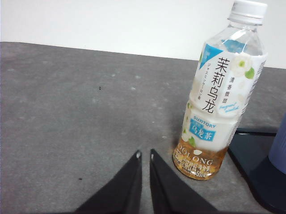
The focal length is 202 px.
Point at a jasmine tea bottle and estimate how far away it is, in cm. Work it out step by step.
Pixel: (216, 96)
Edge pixels: (194, 77), (249, 99)
Span in pixels = √((249 - 194)² + (99 - 77)²) = 59 px
Physical span ≈ 5.8 cm
Distance = focal length · physical span / span in pixels = 202 · 5.8 / 59 = 19.9 cm
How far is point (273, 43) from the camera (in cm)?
75.0
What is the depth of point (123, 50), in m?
0.707
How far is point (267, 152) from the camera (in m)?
0.339
